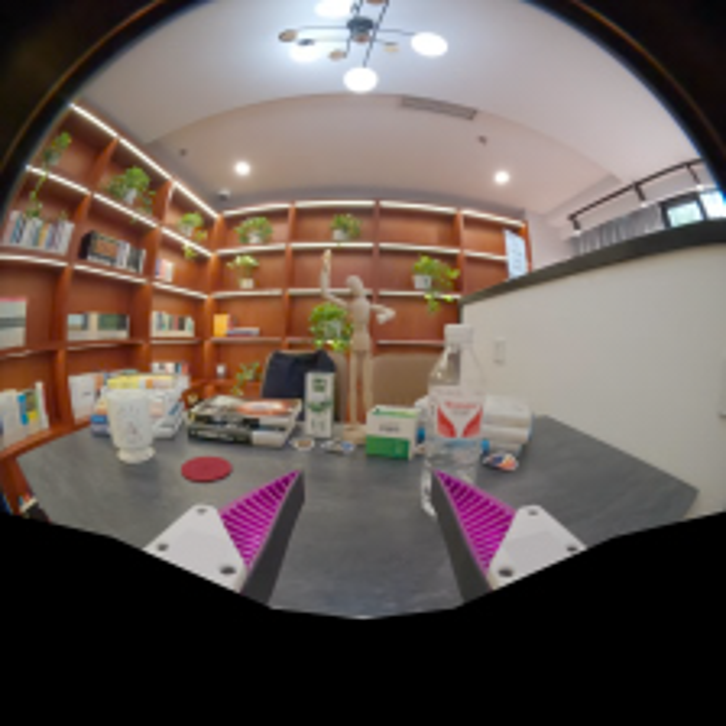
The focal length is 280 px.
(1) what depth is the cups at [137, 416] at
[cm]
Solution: roughly 33.6cm
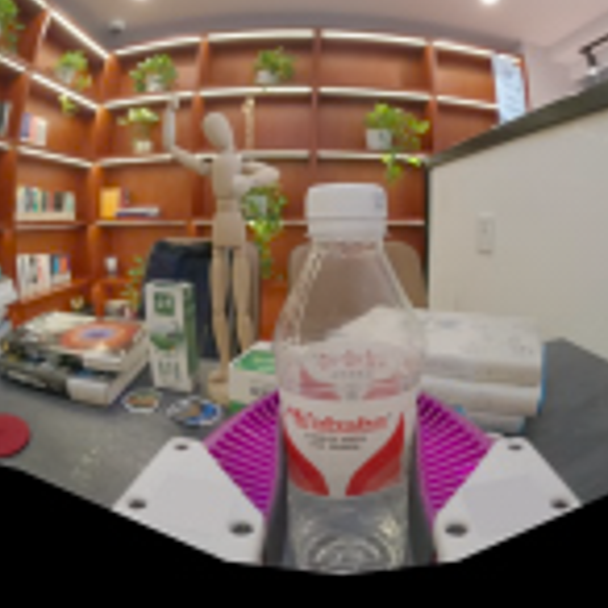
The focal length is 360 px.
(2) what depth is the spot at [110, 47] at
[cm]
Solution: roughly 190.8cm
